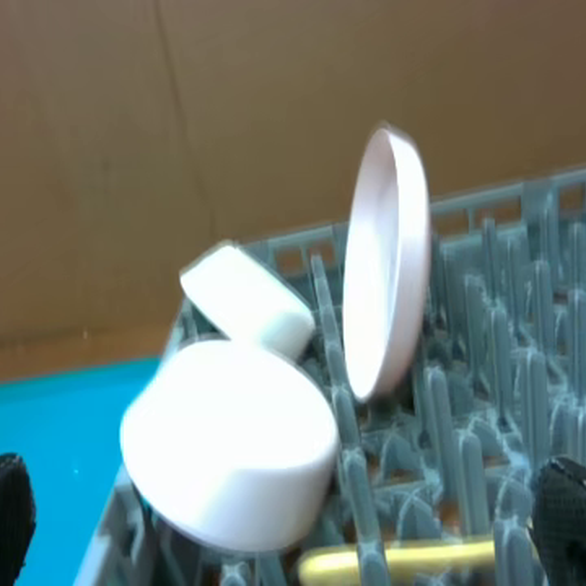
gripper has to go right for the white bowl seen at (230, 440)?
no

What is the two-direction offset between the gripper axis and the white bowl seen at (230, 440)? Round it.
To center the white bowl seen at (230, 440) on the tool axis, the gripper moves 2 centimetres to the left and 9 centimetres down.

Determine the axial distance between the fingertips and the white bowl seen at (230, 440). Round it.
Along the gripper's pointing direction, the white bowl seen at (230, 440) lies ahead of the fingertips by 12 centimetres.

